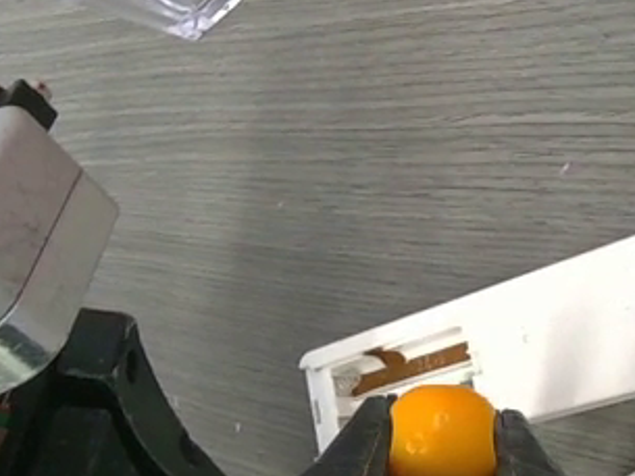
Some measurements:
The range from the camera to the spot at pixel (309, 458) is 261 millimeters.
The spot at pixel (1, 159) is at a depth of 129 millimeters.
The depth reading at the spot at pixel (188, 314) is 311 millimeters.
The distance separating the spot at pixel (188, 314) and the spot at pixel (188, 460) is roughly 113 millimeters.
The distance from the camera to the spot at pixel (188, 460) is 202 millimeters.
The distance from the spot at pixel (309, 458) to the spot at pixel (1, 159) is 162 millimeters.
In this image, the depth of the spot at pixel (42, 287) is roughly 124 millimeters.
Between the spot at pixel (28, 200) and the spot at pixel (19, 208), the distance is 3 millimeters.
